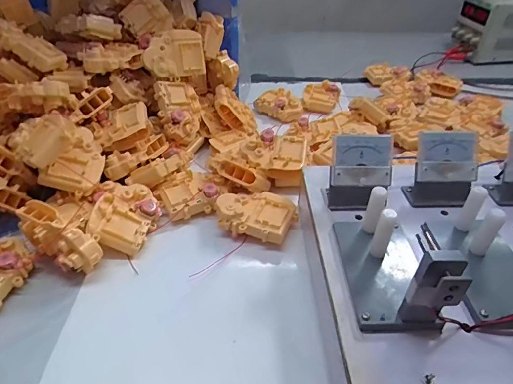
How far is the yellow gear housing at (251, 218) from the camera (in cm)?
47.8
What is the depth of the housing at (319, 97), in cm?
77.1
